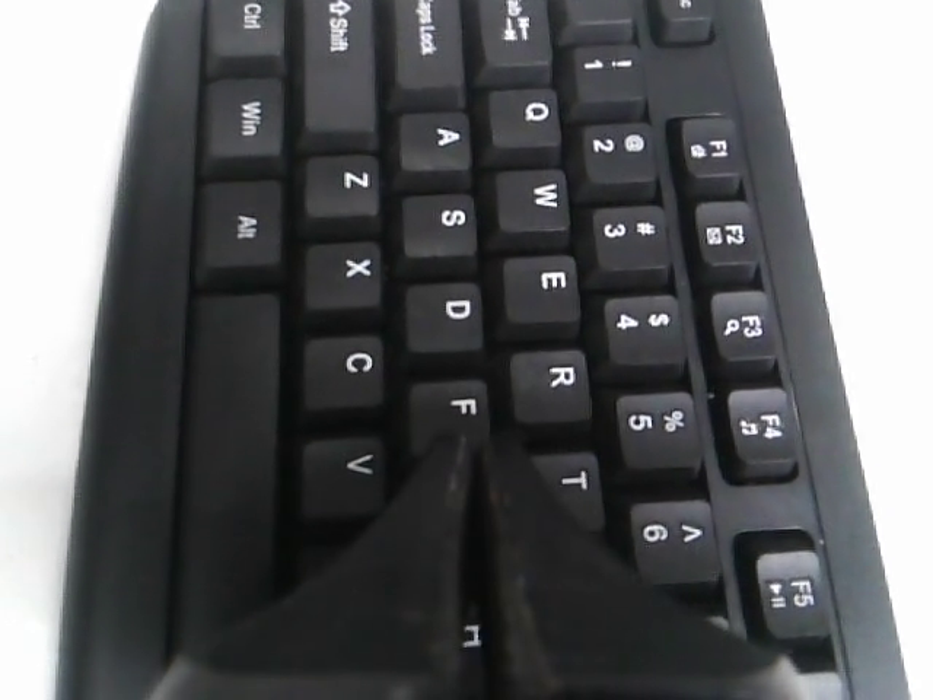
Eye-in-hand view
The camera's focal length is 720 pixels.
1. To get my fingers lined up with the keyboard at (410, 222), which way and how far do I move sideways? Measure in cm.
left: 1.2
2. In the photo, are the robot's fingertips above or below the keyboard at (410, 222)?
below
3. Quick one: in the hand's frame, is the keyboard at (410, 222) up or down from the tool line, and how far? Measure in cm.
up: 4.2
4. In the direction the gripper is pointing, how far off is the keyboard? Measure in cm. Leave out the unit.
4.0
